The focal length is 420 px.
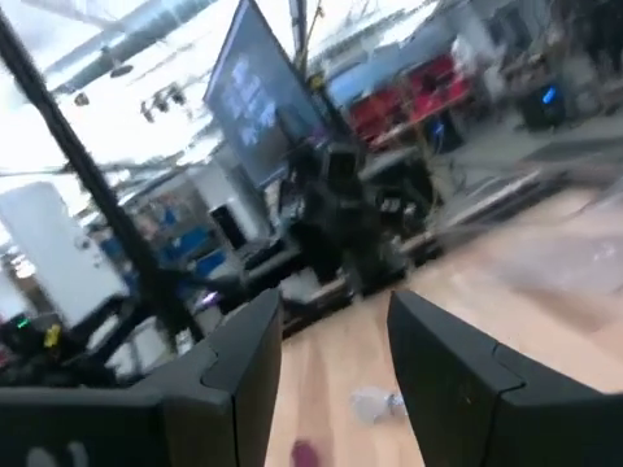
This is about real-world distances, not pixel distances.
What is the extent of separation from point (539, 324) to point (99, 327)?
76.3 cm

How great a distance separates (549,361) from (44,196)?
4403 mm

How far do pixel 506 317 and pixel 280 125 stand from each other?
86.8 cm

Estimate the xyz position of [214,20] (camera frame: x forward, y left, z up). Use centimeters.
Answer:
(384.4, 90.9, 200.0)

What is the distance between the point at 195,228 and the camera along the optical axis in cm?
516.1

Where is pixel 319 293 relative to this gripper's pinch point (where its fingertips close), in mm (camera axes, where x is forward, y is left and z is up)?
(775, -10, -109)

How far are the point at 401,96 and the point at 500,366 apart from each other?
5248 millimetres

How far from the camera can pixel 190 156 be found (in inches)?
190.95

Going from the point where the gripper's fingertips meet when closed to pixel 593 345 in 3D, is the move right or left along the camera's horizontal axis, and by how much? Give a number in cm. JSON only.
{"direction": "right", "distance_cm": 24.4}

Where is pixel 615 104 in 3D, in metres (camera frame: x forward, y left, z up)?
(4.348, -3.125, 1.329)

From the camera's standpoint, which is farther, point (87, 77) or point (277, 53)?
point (87, 77)

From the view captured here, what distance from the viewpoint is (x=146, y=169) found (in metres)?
4.83

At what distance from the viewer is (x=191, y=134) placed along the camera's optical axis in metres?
4.80

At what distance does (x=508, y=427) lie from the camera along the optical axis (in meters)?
0.06

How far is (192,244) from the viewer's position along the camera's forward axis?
524.0 centimetres

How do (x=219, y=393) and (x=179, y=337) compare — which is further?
(x=179, y=337)

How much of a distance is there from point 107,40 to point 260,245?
3090 millimetres

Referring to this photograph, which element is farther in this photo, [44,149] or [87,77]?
[44,149]

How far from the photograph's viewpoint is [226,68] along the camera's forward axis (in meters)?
1.26

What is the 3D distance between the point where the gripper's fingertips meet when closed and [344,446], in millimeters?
369

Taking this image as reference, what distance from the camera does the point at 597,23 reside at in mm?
4309

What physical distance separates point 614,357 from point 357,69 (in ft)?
16.15

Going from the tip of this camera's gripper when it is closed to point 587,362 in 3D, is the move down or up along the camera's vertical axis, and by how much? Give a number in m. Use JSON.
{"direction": "down", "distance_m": 0.092}

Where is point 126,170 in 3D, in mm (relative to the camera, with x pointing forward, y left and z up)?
(4792, 2176, 740)

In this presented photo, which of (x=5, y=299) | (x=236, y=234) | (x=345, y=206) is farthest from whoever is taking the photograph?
(x=5, y=299)

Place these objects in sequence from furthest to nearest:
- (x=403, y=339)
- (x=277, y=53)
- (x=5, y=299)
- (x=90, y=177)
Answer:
1. (x=5, y=299)
2. (x=277, y=53)
3. (x=90, y=177)
4. (x=403, y=339)

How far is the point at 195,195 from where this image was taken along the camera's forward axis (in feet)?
16.50
